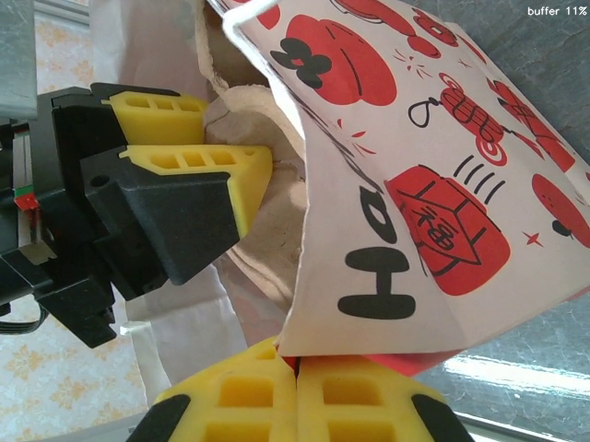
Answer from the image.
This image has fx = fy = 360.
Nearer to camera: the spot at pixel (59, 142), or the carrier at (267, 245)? The spot at pixel (59, 142)
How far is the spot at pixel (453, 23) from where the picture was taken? 28.2 centimetres
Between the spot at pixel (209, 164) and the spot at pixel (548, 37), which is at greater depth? The spot at pixel (548, 37)
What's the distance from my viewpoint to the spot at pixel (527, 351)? 27.2 centimetres
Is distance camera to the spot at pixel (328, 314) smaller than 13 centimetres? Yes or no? Yes
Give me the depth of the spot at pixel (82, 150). 15.5 centimetres
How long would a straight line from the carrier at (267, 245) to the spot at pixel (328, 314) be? 10.8 centimetres
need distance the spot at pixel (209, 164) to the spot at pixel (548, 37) 26.5 centimetres
